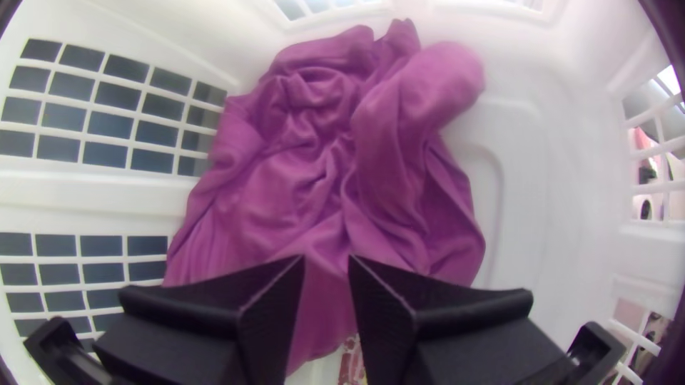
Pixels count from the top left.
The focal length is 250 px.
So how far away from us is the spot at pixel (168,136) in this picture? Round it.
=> Approx. 17 centimetres.
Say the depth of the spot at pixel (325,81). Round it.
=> Approx. 17 centimetres.
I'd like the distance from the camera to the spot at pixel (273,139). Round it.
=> Approx. 18 centimetres.
